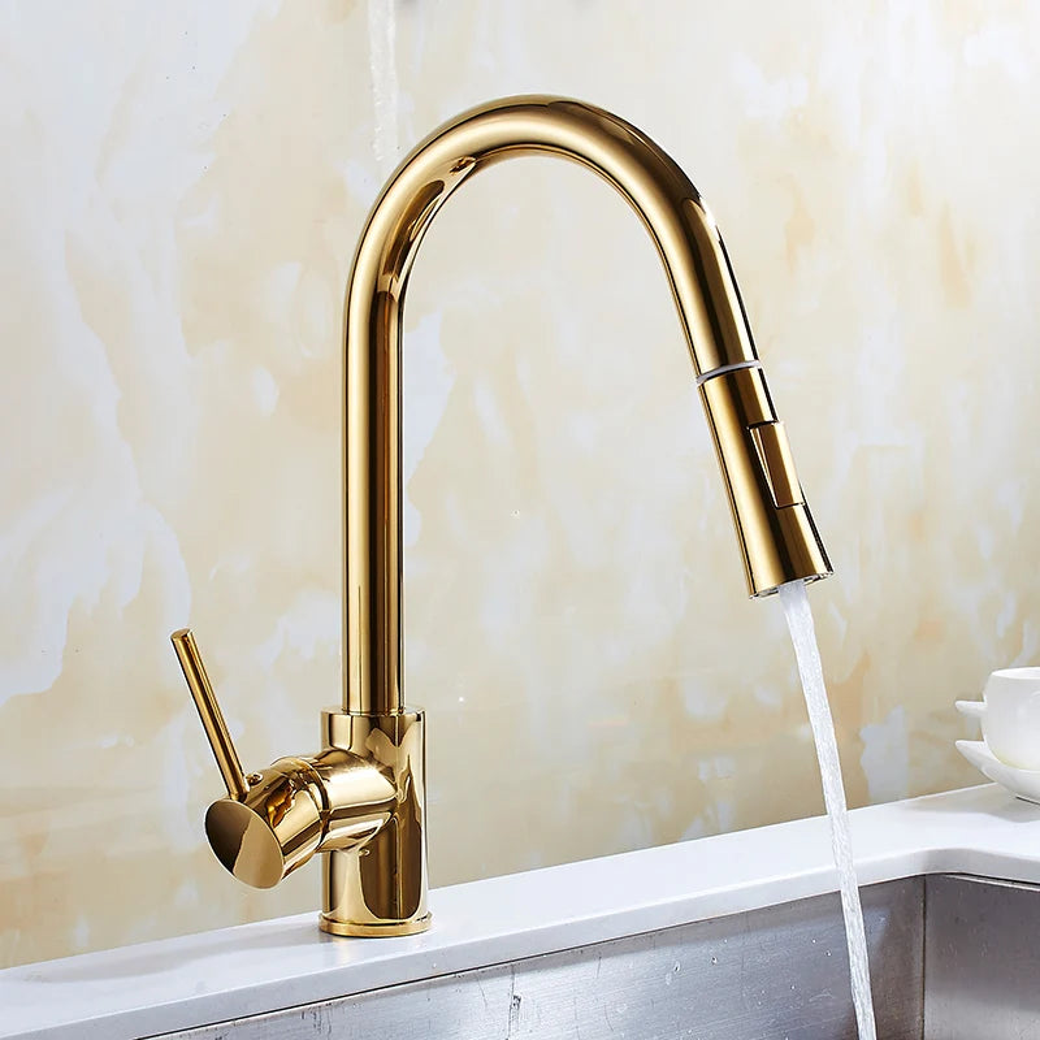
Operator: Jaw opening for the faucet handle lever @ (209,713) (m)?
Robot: 0.010
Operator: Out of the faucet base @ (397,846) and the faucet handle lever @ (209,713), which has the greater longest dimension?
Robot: faucet base
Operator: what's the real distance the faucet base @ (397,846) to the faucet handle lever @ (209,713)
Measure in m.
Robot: 0.117
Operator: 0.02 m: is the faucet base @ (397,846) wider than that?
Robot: yes
